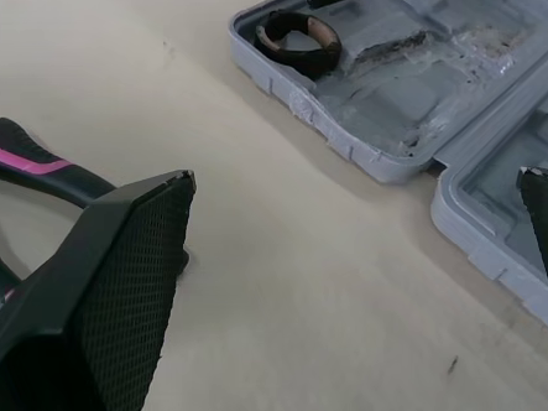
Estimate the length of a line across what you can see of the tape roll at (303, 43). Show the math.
Real span ~ 4.3 cm
Edges: (263, 23), (339, 61)
Apparent span = sqrt((339 - 263)**2 + (61 - 23)**2) = 85 px
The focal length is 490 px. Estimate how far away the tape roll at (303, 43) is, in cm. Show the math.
Depth = focal length * real span / apparent span = 490 * 4.3 / 85 = 24.8 cm
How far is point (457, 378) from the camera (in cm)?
16.7
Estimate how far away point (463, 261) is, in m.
0.194
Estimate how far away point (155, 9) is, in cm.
28.2
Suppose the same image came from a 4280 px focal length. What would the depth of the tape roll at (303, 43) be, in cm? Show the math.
Depth = focal length * real span / apparent span = 4280 * 4.3 / 85 = 216.5 cm
